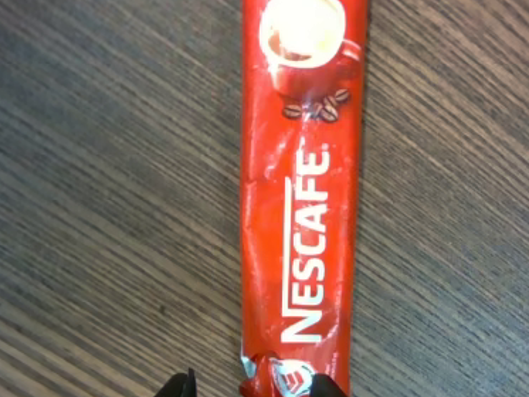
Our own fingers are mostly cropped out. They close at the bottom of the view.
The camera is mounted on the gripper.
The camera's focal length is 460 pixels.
wrist-cam gripper alignment to the red packet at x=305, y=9 = right by 1 cm / up by 7 cm
viewer distance to the red packet = 10 cm
